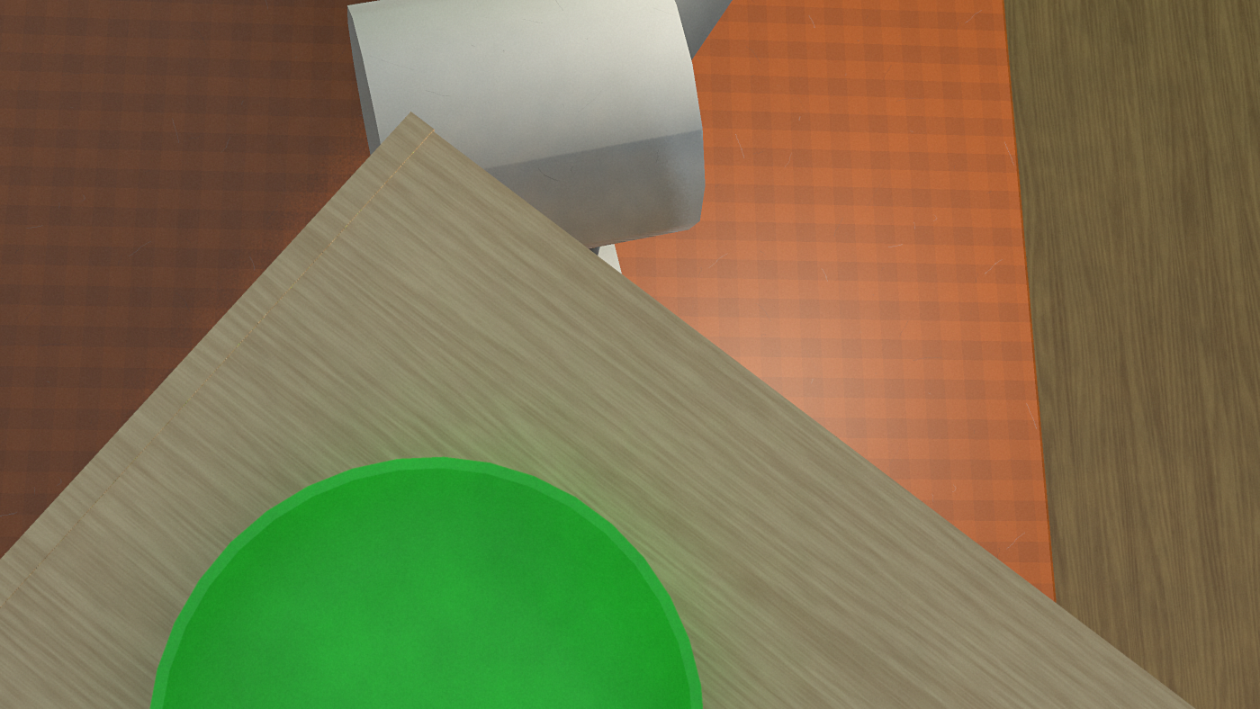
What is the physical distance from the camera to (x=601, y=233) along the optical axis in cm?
65.8

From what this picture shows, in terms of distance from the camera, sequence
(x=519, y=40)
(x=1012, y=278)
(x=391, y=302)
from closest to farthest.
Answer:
(x=391, y=302)
(x=519, y=40)
(x=1012, y=278)

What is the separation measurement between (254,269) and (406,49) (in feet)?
1.417

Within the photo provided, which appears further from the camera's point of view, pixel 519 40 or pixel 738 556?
pixel 519 40

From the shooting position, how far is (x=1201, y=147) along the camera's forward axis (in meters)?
2.102

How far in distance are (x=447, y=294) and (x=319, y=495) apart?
0.244 feet

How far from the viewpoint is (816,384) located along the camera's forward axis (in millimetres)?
1038

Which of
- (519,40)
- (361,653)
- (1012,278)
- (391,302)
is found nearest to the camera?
(361,653)

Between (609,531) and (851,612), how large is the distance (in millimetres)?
74

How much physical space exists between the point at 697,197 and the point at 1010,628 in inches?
9.16

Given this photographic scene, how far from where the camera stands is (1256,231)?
6.810 ft

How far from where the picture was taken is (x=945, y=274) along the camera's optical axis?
3.501 ft

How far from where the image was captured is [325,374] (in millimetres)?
481

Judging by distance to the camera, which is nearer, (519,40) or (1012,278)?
(519,40)

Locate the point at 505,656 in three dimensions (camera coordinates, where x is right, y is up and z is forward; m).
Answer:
(-0.032, -0.079, 0.459)

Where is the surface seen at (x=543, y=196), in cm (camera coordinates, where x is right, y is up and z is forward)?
(-3.1, 5.7, 63.3)

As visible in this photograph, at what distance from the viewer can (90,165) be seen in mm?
1034

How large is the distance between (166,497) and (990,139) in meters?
0.740

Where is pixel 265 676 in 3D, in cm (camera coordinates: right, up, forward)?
(-9.3, -8.2, 44.9)

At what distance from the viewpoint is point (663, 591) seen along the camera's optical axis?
1.466 ft

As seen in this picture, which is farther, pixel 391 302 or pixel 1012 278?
pixel 1012 278

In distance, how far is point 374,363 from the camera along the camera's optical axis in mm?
483

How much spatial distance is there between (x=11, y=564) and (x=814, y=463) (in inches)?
8.46
